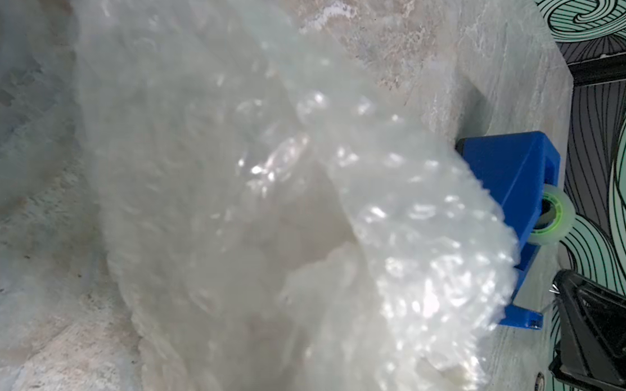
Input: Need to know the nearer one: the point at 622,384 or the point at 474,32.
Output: point at 622,384
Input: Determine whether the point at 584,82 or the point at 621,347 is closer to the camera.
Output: point at 621,347
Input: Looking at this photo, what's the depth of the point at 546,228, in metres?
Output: 0.335
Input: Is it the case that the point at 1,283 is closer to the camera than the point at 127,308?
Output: yes
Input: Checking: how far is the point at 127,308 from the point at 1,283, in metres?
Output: 0.044
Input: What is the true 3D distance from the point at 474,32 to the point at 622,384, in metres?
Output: 0.304
